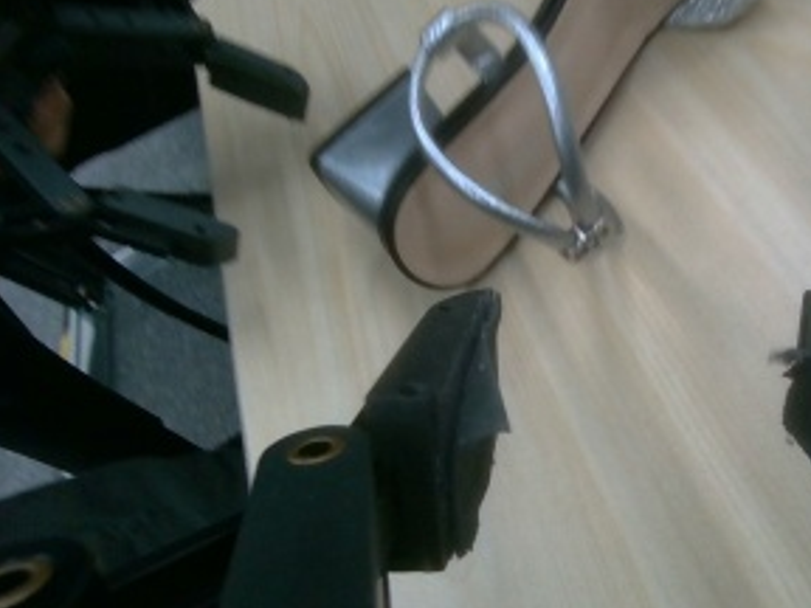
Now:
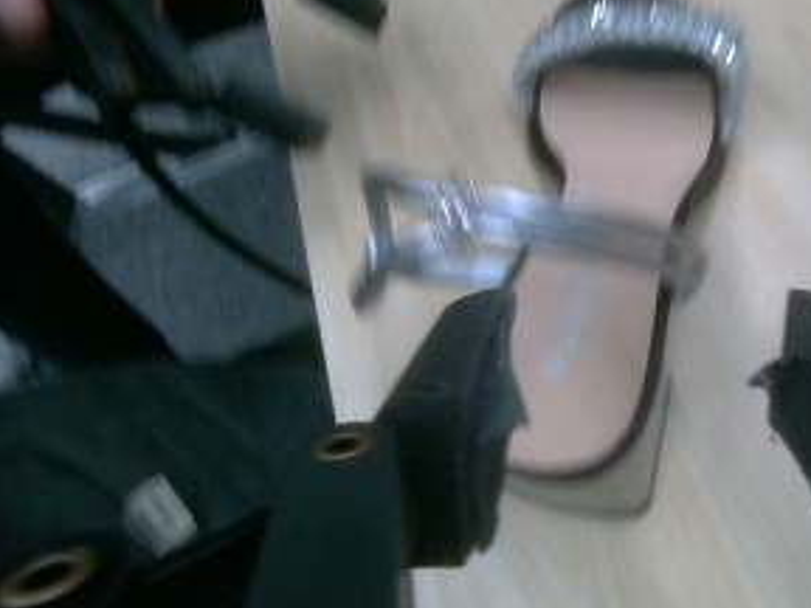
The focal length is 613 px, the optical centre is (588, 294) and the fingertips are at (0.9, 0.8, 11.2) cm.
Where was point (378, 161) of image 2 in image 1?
[310, 251]
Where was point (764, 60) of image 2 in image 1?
[726, 73]
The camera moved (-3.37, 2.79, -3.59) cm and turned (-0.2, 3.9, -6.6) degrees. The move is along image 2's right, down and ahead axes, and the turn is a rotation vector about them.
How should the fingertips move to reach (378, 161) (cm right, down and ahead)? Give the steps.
Match in image 1: (310, 251)
Lens distortion: small
Without the rotation = (310, 251) rotated by (0.2, -3.9, 6.6) degrees = (265, 212)
Shift in x = 265 - 378 = -113 px
Pixels from centre = 265 - 588 = -323 px
Depth = (focal length * move right - pixels from centre * move ahead) / shift = (613 * (-3.37) - (-323) * (-3.59)) / (-113) = (-2065.81 - 1159.57) / (-113) = -3225.38 / (-113) = 28.5 cm
Right of the camera = (x - centre x) * depth / focal length = (378 - 588) * 28.5 / 613 = -9.8 cm
Down from the camera = (y - centre y) * depth / focal length = (161 - 294) * 28.5 / 613 = -6.2 cm
Offset = (right, down, depth) - fingertips = (-9.8, -6.2, 28.5) - (0.9, 0.8, 11.2) = (-10.7, -7.0, 17.3) cm
Between the fingers? no
